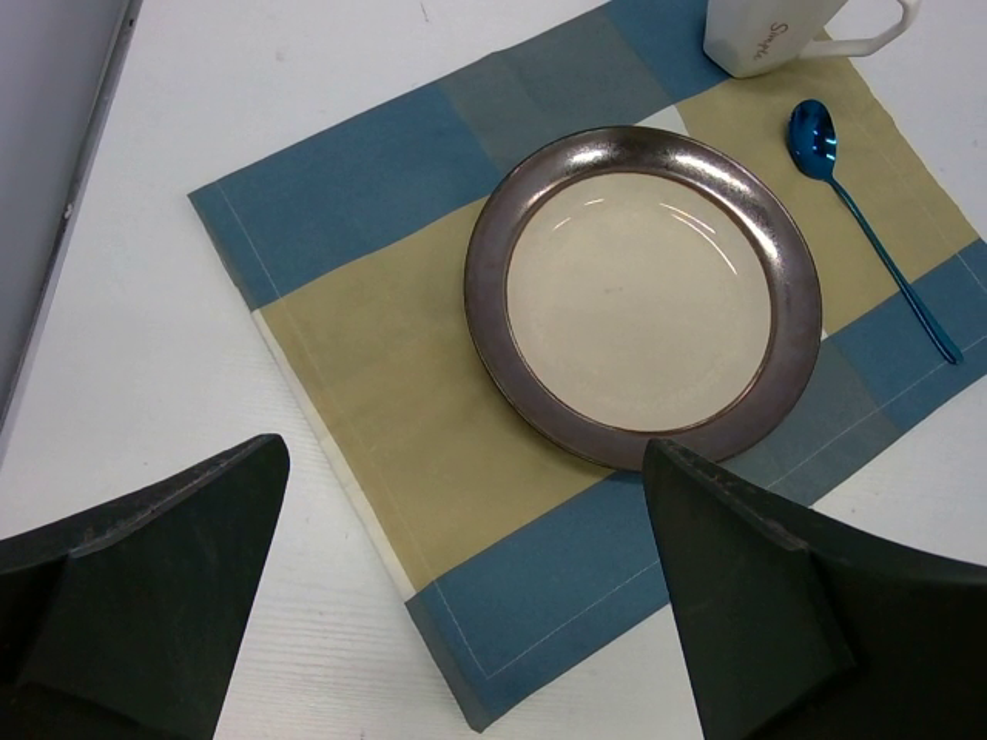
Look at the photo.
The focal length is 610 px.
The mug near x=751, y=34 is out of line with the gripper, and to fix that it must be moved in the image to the left.
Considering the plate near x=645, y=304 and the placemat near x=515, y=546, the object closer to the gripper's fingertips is the placemat.
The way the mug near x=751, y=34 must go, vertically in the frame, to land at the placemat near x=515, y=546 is down.
